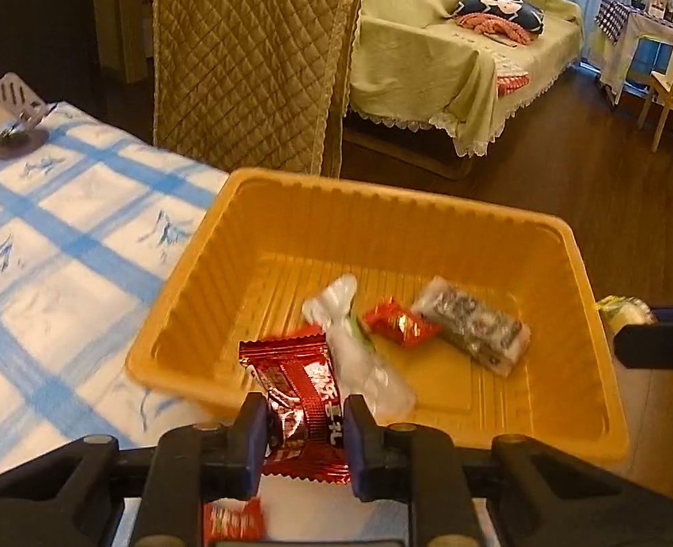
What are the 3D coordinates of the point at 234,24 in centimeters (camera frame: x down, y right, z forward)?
(-45.2, -17.9, 81.5)

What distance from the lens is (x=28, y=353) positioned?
307 mm

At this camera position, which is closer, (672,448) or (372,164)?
(672,448)

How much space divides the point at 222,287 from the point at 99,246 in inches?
5.90

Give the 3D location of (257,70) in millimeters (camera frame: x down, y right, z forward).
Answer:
(-366, -140, 845)

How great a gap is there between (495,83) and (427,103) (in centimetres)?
28.7

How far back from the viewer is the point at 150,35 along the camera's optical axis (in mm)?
2717

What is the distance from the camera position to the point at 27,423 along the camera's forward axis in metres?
0.266

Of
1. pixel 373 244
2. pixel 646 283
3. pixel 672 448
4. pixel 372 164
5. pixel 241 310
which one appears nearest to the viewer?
pixel 241 310

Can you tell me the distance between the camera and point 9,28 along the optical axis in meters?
0.769

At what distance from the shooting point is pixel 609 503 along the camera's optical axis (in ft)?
0.211

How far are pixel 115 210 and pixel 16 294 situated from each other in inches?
5.14

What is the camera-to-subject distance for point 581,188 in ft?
6.874

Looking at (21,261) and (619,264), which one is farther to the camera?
(619,264)

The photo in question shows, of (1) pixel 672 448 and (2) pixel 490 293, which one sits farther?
(1) pixel 672 448

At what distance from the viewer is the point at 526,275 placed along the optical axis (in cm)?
38.5

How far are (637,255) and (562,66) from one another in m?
1.980

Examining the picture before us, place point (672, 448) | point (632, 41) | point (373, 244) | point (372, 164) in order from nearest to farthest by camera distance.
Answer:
point (373, 244)
point (672, 448)
point (372, 164)
point (632, 41)

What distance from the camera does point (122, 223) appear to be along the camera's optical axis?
42.7 cm

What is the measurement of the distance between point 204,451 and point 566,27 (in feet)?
13.049

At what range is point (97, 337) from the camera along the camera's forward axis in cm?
32.6

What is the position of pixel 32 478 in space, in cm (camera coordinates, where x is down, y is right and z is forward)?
(3.7, -5.5, 7.3)

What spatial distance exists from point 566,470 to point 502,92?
194.8 centimetres
